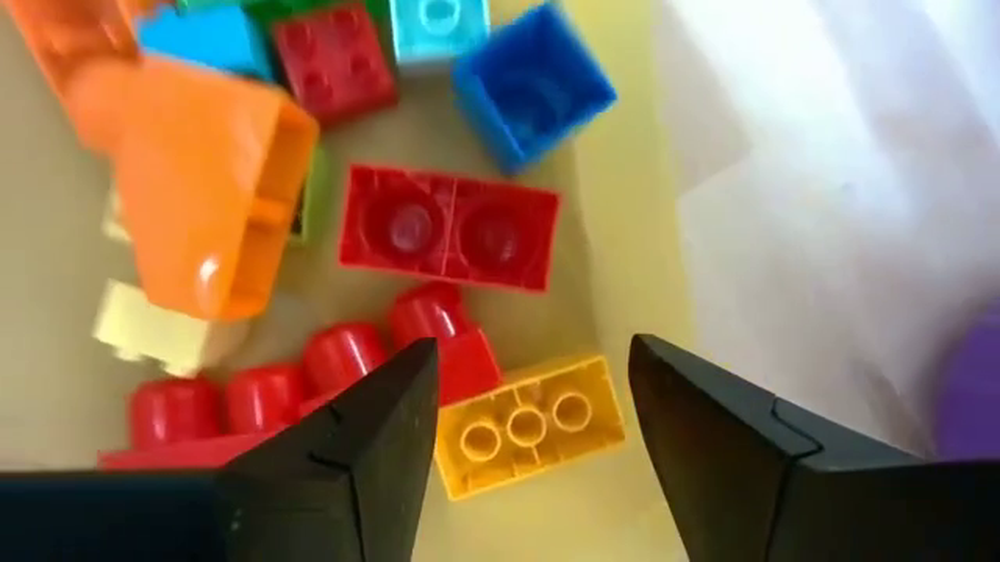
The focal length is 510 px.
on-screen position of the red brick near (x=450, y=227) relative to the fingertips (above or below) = above
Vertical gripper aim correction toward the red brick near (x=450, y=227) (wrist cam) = up
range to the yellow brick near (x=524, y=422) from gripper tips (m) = 0.066
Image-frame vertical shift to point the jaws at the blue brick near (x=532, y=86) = up
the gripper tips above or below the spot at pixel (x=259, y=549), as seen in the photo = above
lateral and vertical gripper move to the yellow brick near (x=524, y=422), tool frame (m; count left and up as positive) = (+0.002, -0.048)
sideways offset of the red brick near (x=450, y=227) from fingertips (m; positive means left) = +0.025
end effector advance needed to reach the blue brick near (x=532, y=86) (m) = 0.079
